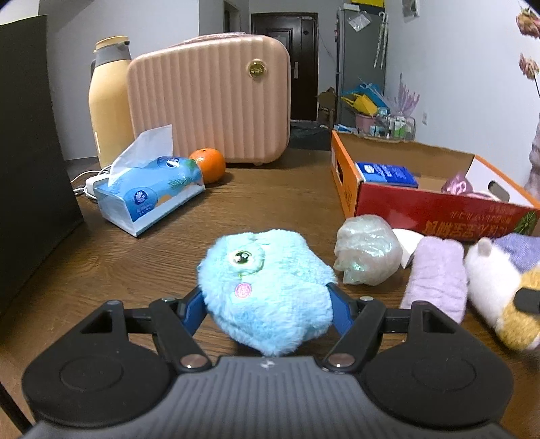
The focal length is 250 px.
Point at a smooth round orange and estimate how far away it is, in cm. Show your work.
Location: (208, 164)
Edges: (201, 148), (219, 180)
Size in pixels = √((219 - 201)² + (180 - 148)²) = 37 px
Real size ≈ 6.0 cm
Depth = focal length · real size / size in pixels = 250 · 6.0 / 37 = 40.5 cm
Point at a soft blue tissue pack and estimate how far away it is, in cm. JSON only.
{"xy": [152, 194], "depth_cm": 28.1}
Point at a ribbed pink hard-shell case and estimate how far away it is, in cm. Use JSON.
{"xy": [209, 98], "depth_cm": 38.0}
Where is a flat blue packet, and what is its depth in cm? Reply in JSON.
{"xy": [386, 172], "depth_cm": 28.5}
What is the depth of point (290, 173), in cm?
43.0
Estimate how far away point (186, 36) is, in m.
1.97
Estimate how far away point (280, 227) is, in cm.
29.9
